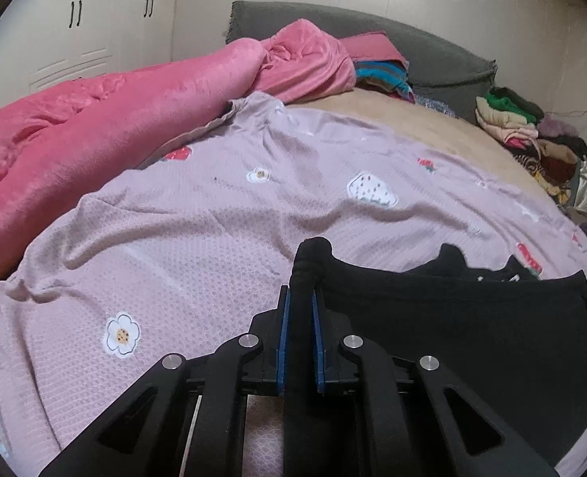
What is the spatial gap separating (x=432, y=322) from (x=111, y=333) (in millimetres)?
224

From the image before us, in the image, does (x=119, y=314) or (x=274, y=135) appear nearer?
(x=119, y=314)

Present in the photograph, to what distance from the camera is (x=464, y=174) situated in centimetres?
42.4

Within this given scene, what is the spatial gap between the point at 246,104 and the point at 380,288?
0.44m

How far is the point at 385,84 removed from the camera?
1.18m

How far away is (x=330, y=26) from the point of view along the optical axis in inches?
50.60

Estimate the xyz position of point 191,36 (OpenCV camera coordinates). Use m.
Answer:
(-0.994, -1.916, 1.606)

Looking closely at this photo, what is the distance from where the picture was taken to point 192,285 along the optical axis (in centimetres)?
17.0

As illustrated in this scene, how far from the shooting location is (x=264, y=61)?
685 millimetres

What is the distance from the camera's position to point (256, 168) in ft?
1.06

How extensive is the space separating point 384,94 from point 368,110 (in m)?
0.69

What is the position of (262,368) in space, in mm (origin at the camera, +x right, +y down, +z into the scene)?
(-10, 41, 70)

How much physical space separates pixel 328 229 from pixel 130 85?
0.46m

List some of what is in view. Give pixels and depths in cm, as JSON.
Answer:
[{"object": "black garment", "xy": [459, 320], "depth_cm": 14.1}]

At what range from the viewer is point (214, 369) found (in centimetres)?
6.4

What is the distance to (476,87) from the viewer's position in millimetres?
1227

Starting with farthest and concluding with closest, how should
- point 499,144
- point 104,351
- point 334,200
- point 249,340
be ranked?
point 499,144
point 334,200
point 104,351
point 249,340

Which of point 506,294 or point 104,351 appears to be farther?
point 506,294
